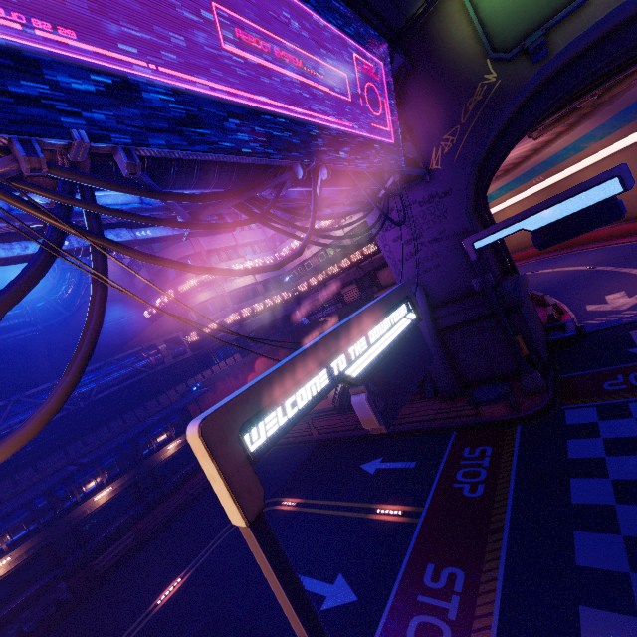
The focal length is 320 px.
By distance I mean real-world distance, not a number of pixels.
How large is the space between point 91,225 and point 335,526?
12512 millimetres

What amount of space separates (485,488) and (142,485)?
22.5m

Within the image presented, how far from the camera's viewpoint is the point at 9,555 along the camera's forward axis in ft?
55.5

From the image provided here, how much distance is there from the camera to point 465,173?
14555 mm

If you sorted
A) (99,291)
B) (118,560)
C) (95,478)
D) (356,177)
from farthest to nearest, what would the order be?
(95,478) → (118,560) → (356,177) → (99,291)

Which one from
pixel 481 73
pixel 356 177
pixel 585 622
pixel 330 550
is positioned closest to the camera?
pixel 585 622

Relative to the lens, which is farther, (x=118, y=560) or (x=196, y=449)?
(x=118, y=560)

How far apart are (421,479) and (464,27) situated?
59.5 ft

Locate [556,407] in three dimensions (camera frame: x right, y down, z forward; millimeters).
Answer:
(9320, 3483, 12453)

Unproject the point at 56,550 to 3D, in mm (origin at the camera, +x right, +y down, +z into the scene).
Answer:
(-15298, 13556, 18578)

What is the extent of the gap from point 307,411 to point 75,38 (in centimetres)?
521

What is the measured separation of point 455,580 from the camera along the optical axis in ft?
26.6

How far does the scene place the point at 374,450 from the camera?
15875mm

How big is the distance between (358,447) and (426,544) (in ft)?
24.7

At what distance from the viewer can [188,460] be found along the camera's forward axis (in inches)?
1004

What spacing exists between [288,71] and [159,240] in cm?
466

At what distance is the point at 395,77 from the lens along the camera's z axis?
14.4 m

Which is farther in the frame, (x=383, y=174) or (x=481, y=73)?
(x=481, y=73)

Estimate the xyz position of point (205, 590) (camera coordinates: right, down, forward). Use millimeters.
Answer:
(-4303, 10370, 12133)

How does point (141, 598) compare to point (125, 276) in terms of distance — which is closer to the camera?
point (141, 598)

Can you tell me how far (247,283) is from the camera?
34781mm

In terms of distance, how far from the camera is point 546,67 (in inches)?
485

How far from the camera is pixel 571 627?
20.4 feet
